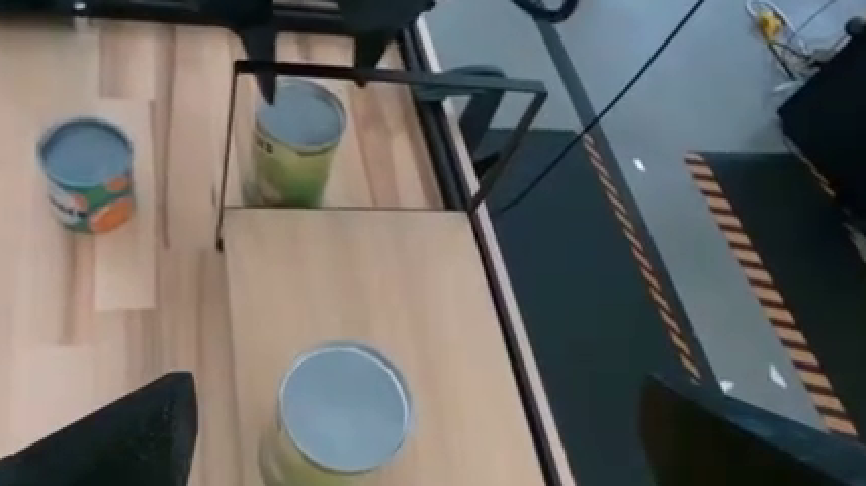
Q1. L/R offset to the yellow-green can at pixel 300,124 from the tips? I need it in cm. Number only. Positive means right.
A1. -6

Q2. remaining fingertip advance to the yellow-green can at pixel 300,124? I need it in cm. Number only.
A2. 39

